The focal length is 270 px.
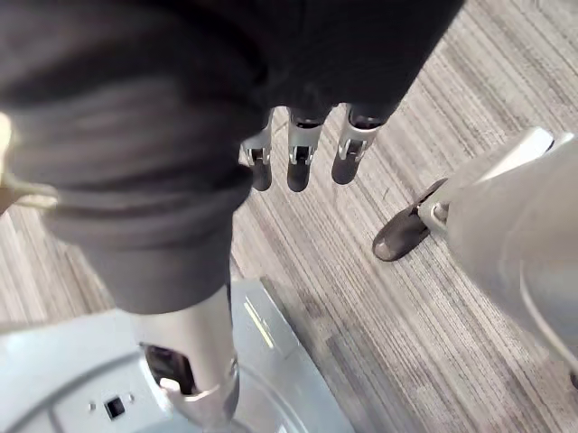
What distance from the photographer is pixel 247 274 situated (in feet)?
2.204

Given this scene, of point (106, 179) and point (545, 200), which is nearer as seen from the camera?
point (106, 179)

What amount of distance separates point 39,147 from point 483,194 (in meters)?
0.292

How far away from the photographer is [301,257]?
0.631 m

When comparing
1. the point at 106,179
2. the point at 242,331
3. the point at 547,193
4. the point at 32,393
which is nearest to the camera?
the point at 106,179

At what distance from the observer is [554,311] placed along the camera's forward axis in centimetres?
16.0

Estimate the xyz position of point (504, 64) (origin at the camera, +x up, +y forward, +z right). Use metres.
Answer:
(0.324, 0.534, 0.442)

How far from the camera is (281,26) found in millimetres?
48

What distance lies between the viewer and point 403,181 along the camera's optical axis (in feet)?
1.877

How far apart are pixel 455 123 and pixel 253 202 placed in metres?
0.464

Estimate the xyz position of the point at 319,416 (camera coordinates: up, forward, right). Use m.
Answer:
(-0.344, 0.501, 0.069)

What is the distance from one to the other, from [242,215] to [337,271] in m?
0.269

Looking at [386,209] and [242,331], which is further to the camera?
[386,209]

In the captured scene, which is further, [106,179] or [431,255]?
[431,255]

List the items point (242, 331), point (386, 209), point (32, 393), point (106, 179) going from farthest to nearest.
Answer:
point (386, 209)
point (242, 331)
point (32, 393)
point (106, 179)

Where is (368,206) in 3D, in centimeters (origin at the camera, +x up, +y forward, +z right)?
(4.7, 59.1, 18.9)

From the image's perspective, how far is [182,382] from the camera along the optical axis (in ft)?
0.234

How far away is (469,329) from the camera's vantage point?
521 millimetres

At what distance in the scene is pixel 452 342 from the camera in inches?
20.81

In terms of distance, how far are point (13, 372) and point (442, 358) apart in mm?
632

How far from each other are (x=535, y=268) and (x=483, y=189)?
103mm

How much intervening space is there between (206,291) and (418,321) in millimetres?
591

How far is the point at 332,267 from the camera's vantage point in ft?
1.993
